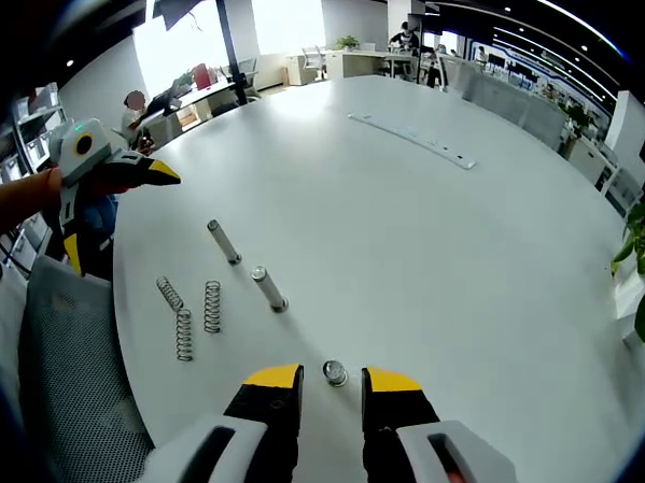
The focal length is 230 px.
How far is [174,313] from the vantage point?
0.662 feet

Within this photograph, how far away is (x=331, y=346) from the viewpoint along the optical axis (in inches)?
6.82

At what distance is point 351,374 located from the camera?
0.157 m

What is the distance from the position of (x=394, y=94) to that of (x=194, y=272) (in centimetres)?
77.2

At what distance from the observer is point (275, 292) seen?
0.179m

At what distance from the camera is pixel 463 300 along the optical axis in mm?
185

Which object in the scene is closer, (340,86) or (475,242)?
(475,242)

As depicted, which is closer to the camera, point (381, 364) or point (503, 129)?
point (381, 364)

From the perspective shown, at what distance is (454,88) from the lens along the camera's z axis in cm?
129.2

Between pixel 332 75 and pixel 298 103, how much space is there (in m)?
3.617

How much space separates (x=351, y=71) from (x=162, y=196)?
390.5 centimetres

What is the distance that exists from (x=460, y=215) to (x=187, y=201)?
0.405 metres

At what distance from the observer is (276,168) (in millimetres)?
349

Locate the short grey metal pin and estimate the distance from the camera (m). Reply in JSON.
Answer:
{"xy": [336, 373], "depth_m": 0.112}

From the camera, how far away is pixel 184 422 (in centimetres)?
12.9

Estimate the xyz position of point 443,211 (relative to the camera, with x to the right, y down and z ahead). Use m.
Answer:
(0.152, -0.041, 0.260)

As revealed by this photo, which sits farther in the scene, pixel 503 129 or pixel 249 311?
pixel 503 129

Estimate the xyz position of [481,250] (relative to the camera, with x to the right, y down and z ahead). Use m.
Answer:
(0.185, 0.006, 0.219)
